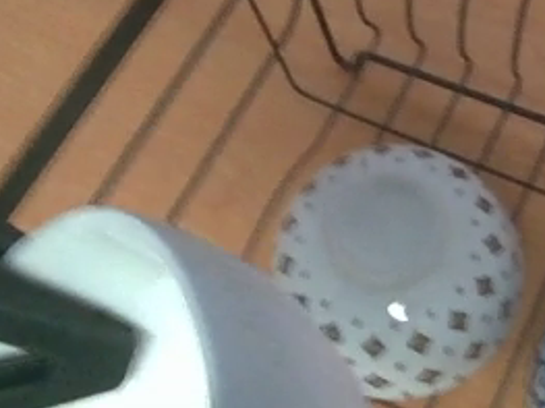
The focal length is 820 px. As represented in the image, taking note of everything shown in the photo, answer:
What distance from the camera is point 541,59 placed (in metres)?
0.42

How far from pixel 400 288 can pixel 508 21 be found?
0.647 ft

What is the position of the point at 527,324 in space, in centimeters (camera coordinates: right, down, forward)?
(12.0, 5.7, 37.2)

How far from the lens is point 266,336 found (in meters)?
0.12

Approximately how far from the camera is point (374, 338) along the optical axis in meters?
0.33

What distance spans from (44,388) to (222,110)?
0.977ft

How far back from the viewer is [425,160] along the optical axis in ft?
1.14

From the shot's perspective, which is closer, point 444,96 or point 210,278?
point 210,278

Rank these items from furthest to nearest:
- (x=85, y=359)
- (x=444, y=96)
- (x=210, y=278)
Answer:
1. (x=444, y=96)
2. (x=85, y=359)
3. (x=210, y=278)

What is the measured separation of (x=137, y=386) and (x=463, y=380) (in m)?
0.22

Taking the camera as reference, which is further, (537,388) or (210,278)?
(537,388)

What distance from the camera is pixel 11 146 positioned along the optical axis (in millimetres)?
479

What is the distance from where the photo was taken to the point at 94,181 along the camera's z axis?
459mm

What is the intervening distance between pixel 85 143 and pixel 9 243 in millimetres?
303

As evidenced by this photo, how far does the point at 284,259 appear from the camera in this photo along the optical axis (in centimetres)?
35.1

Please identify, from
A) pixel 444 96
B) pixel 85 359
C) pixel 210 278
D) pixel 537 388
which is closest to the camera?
pixel 210 278

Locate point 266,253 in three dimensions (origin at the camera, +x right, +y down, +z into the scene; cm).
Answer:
(-0.2, 2.5, 41.9)

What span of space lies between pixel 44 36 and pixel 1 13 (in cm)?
3.6

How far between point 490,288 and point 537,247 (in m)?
0.07

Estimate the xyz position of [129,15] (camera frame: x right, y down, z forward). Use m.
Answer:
(-0.049, -0.067, 0.301)

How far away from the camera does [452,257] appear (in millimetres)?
322

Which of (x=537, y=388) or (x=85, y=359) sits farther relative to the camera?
(x=537, y=388)

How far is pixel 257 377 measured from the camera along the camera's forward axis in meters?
0.11
